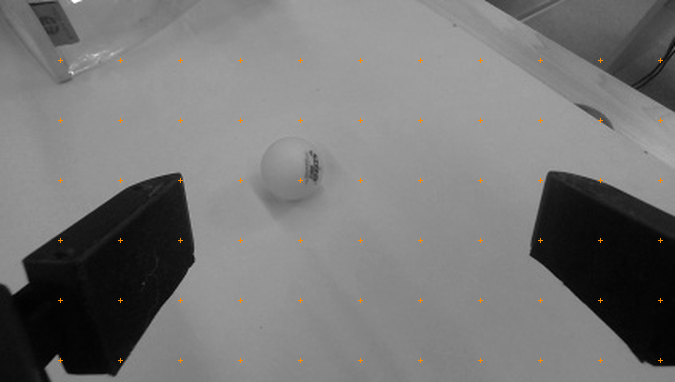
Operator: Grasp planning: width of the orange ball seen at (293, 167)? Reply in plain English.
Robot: Maybe 38 mm.
